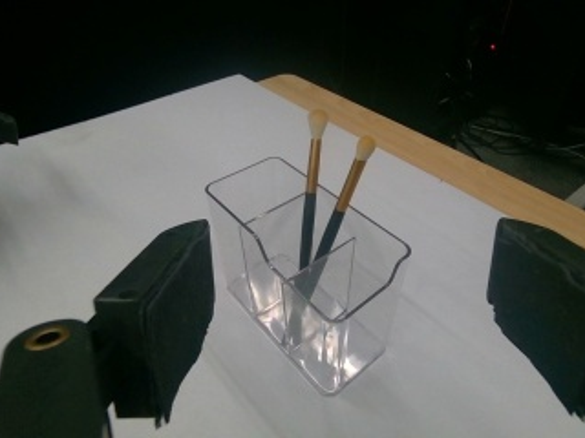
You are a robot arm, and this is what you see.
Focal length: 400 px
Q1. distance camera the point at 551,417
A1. I'd estimate 24.3 cm.

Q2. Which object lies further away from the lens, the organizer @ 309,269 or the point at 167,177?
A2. It would be the point at 167,177.

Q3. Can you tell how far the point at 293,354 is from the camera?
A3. Looks like 27.1 cm.

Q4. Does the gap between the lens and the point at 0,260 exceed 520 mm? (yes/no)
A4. no

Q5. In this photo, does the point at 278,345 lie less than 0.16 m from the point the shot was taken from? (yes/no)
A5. no

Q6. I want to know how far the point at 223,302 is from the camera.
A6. I'd say 32.2 cm.

